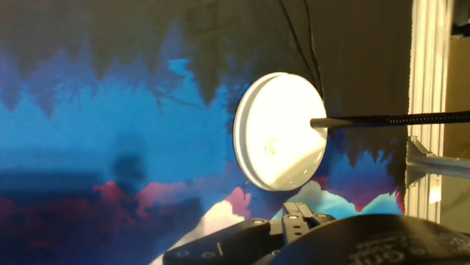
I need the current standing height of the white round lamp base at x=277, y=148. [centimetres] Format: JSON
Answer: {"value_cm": 2.9}
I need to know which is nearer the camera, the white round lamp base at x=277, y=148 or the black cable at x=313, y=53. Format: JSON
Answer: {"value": "white round lamp base"}
